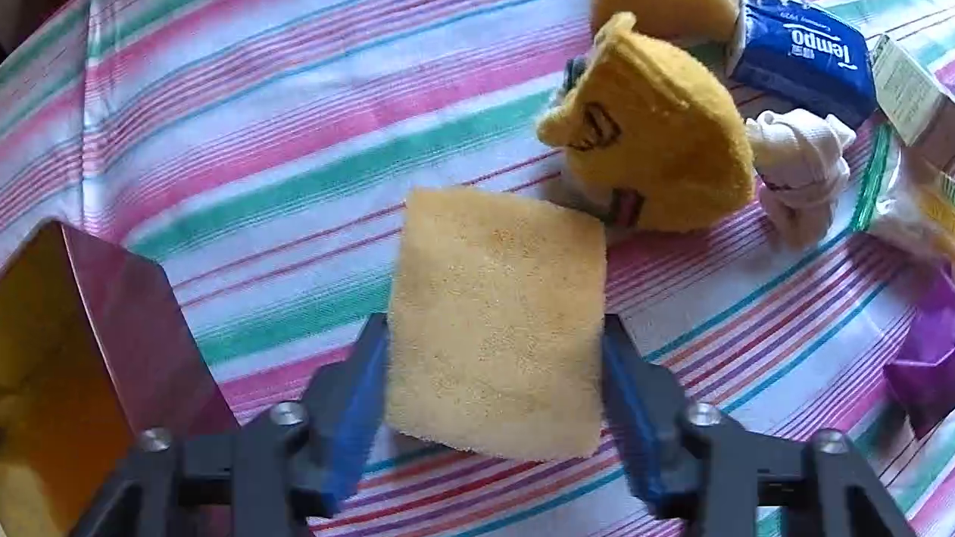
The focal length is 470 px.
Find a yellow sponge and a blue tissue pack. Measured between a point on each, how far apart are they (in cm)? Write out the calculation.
Yellow sponge: pixel (496, 301), depth: about 11.3 cm
Blue tissue pack: pixel (795, 52), depth: about 15.8 cm
Difference across the image: about 15.3 cm
Depth difference = 15.8 - 11.3 = 4.5 cm
Straight-line distance = sqrt(difference across the image^2 + depth difference^2) = sqrt(15.3^2 + 4.5^2) = 15.9 cm
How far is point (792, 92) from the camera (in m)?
0.17
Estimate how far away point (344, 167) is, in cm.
16.5
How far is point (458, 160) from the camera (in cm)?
16.7
